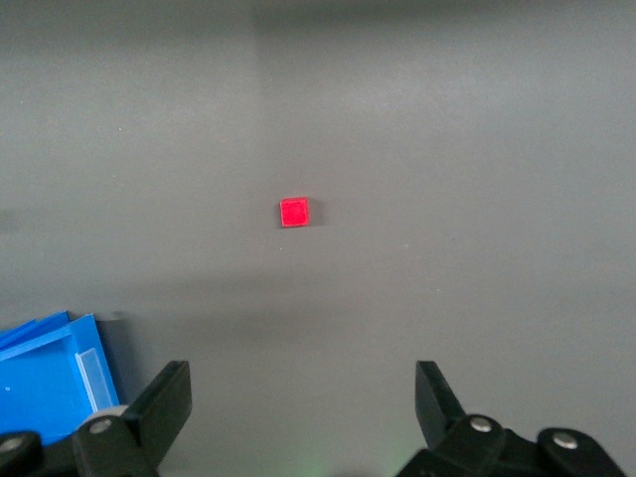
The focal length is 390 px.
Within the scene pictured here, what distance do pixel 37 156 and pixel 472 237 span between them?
2.173 ft

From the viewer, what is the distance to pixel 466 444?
0.098 metres

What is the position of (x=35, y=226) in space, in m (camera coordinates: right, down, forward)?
(-0.446, -0.022, 0.595)

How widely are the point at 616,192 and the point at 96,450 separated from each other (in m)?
0.671

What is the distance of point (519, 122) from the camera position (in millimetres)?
533

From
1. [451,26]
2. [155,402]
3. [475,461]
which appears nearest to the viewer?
[475,461]

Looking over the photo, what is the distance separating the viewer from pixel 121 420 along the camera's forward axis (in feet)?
0.377

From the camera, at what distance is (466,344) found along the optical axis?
0.606 m

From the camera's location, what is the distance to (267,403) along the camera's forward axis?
0.642m

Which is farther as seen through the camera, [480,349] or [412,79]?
[480,349]

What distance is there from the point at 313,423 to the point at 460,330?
29.0cm

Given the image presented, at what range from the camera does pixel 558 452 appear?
0.301 ft

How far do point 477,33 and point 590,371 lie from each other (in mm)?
542

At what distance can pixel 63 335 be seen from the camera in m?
0.531

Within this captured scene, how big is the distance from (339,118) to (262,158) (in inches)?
4.87

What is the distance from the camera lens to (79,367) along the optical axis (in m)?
0.561

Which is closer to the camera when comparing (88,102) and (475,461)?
(475,461)

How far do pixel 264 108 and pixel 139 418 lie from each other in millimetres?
493

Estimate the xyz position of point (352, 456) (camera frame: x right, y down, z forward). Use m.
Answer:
(0.055, 0.372, 0.656)

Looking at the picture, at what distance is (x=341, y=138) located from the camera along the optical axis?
1.811ft

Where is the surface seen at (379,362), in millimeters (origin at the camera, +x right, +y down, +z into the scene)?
(94, 197, 619)

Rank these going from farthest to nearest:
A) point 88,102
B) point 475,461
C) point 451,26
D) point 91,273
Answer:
point 91,273 > point 88,102 > point 451,26 > point 475,461

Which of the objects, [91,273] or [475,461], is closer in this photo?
[475,461]
